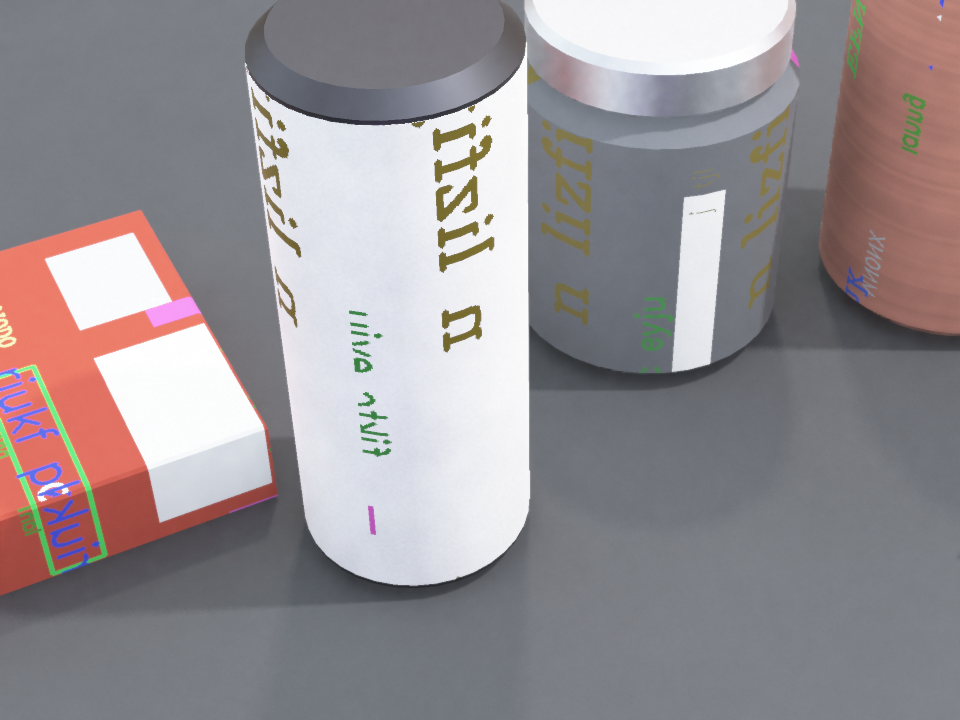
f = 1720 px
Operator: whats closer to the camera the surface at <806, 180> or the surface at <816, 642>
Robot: Looks like the surface at <816, 642>.
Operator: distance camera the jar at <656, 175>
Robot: I'd estimate 0.397 m.
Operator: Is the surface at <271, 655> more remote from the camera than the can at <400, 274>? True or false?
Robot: True
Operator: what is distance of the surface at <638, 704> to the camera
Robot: Depth: 0.369 m.
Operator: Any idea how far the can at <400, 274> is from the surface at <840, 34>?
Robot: It's about 0.289 m.
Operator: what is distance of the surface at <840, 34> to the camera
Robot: I'd say 0.568 m.
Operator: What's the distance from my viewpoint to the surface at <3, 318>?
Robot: I'd estimate 0.431 m.
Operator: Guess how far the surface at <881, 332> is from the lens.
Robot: Looks like 0.457 m.
